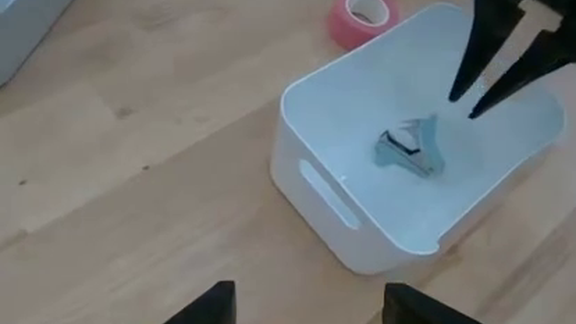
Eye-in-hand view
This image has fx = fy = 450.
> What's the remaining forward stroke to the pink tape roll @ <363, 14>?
37.6 cm
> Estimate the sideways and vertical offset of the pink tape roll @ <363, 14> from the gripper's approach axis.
8.3 cm right; 9.2 cm up
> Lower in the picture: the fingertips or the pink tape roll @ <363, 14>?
the fingertips
